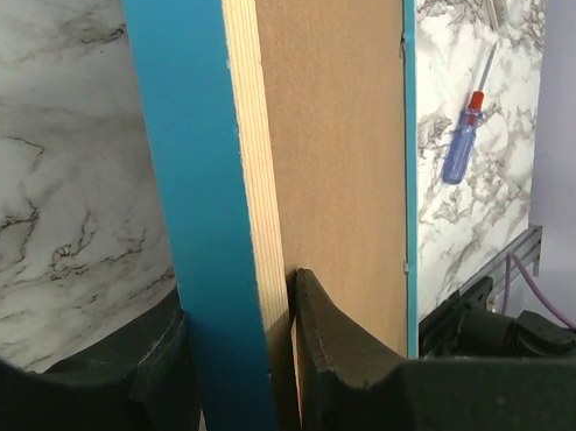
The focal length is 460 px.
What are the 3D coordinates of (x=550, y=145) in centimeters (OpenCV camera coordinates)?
(40.6, -10.9, 71.6)

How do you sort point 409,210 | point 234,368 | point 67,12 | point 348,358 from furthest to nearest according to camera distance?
point 409,210
point 67,12
point 234,368
point 348,358

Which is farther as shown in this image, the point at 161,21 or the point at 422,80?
the point at 422,80

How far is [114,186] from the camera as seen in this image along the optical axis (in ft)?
0.71

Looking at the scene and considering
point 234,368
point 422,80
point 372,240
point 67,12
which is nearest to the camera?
point 234,368

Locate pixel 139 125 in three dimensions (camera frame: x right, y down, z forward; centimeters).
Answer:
(-7.3, -4.4, 22.1)

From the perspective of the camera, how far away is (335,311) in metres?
0.10

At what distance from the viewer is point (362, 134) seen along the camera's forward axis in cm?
23.6

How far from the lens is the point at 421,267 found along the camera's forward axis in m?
0.48

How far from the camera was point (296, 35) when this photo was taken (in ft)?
0.52

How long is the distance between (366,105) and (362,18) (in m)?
0.04

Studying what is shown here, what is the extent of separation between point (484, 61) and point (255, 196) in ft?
1.68

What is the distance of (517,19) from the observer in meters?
0.57

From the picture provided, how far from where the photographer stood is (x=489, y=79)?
540 mm

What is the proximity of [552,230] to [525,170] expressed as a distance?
0.13 meters

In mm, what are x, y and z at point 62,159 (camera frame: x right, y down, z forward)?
(-100, -25, 198)

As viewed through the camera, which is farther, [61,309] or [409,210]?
[409,210]

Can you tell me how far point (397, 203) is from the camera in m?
0.32

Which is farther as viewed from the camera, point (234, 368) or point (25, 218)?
point (25, 218)

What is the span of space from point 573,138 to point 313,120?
67.4 cm

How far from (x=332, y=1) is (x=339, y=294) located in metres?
0.12

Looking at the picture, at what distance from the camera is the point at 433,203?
0.48m

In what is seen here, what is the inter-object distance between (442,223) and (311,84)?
376 millimetres
